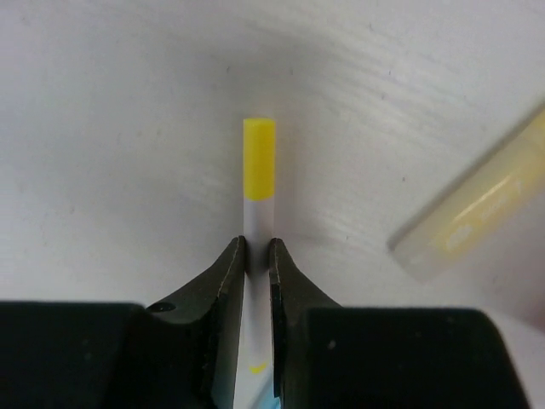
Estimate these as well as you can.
<question>What depth would a depth sensor at the camera report for the spot at column 91, row 138? [inches] A rough figure will do. Number only.</question>
<answer>6</answer>
<question>Which is the closer of the two, the spot at column 54, row 178 or the yellow cap at column 260, row 157?</question>
<answer>yellow cap at column 260, row 157</answer>
<question>I want to know how far the pale yellow highlighter at column 477, row 209 is from the camera. [inches] A rough figure will do. Number only.</question>
<answer>6</answer>
<question>How far is the spot at column 25, row 32 from me, looking through this camera? [inches] A rough figure will do. Number only.</question>
<answer>5</answer>
<question>depth from camera for the spot at column 477, row 76
[inches] A rough figure will do. Number only.</question>
<answer>5</answer>
<question>Is the distance from the camera to the spot at column 434, row 244 smaller than the distance from the camera to the spot at column 306, row 282? Answer yes or no.</question>
<answer>no</answer>
<question>Depth of the spot at column 522, row 214 from the viewer? [inches] A rough figure will do. Number only.</question>
<answer>6</answer>
<question>I want to know how far the yellow cap at column 260, row 157 is from the pale yellow highlighter at column 477, row 209. [inches] A rough figure will do. Number only.</question>
<answer>4</answer>
